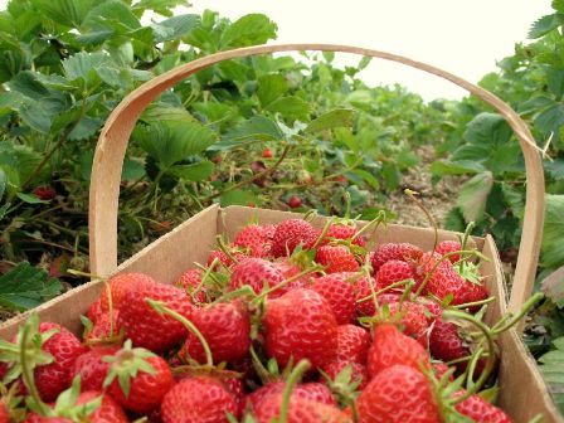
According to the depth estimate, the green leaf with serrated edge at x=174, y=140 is 65.2 centimeters from the camera.
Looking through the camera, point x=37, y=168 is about 64.7 centimeters away.
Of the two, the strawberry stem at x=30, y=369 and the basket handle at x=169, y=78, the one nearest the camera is the strawberry stem.
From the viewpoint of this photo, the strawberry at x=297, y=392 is 39.9 centimeters away.
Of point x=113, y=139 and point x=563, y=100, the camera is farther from point x=563, y=100.
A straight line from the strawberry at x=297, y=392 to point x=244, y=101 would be 46.4 centimeters long.
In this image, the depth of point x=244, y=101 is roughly 83.6 centimeters.
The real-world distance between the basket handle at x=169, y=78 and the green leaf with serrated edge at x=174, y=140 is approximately 15.5 centimeters.
